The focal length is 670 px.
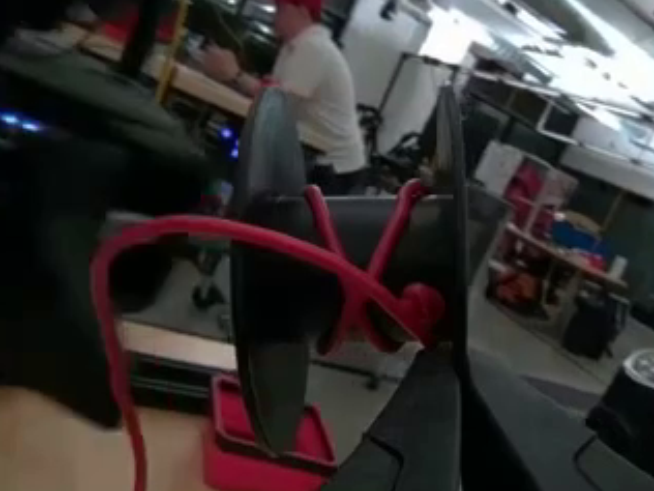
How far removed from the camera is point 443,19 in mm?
5243

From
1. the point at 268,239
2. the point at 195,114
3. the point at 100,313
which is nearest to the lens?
the point at 268,239

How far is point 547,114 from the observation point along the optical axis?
5.250m

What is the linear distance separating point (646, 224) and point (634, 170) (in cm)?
44.3

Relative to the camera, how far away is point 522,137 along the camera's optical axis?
530.8 cm

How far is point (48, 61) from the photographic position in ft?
3.279

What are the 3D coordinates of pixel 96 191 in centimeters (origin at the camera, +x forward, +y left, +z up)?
(17.9, 5.9, 1.4)

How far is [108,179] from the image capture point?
18.4cm

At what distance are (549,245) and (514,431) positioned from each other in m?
5.426

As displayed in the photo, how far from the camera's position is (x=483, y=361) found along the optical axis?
0.306ft

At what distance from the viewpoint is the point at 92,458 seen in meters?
0.537

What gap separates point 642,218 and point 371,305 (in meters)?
5.361

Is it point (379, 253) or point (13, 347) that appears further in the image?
point (13, 347)

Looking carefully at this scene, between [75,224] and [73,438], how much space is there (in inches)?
17.25

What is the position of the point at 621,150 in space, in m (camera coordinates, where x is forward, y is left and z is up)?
(5.066, -2.316, 0.749)

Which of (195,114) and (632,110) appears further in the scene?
(632,110)

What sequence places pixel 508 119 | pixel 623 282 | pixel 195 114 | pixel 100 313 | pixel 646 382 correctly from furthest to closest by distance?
pixel 508 119 → pixel 623 282 → pixel 195 114 → pixel 646 382 → pixel 100 313

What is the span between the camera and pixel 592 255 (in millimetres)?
5028

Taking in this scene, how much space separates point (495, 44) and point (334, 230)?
5515 millimetres

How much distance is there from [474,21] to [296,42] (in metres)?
2.996

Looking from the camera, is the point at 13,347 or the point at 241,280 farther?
the point at 13,347

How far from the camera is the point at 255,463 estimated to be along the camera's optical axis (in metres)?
0.562

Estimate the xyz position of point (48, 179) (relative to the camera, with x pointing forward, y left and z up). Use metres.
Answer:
(0.171, 0.067, 0.016)
